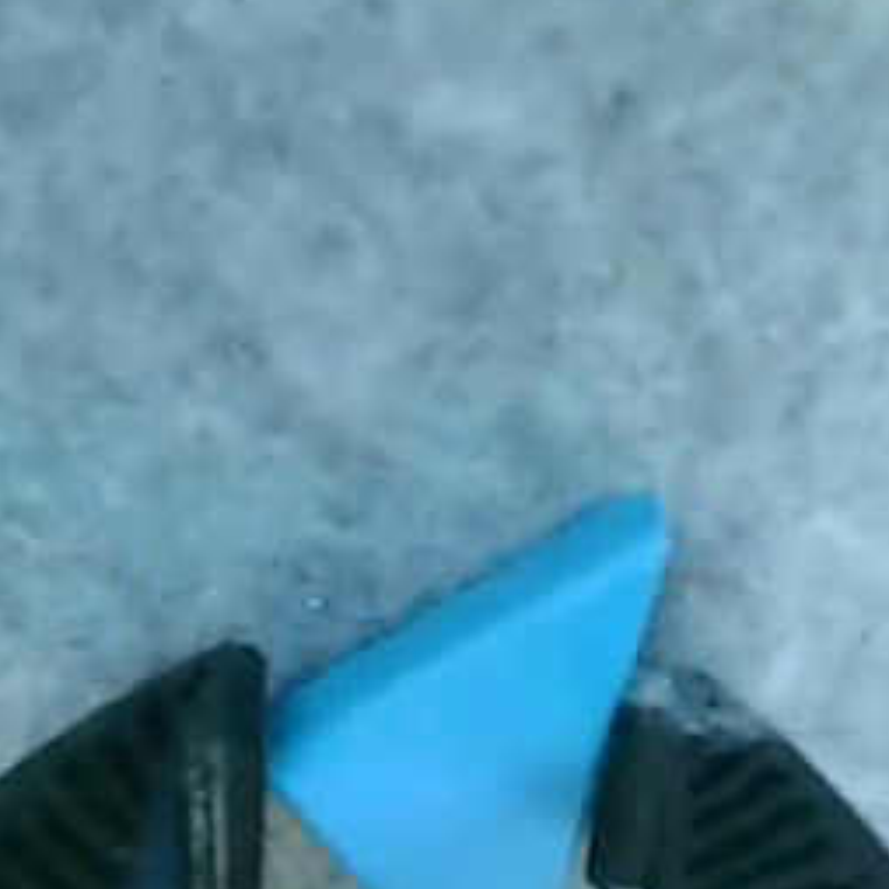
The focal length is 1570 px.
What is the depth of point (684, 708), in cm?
11.1
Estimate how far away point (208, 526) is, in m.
0.114
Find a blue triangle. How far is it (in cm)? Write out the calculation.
Position in the image: (470, 736)
Edges: (289, 689), (596, 776)
Apparent size = √((596 - 289)² + (776 - 689)²) = 319 px
Physical size ≈ 2.3 cm
Depth = focal length × physical size / apparent size = 1570 × 2.3 / 319 = 11.3 cm
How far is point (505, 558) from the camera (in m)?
0.114
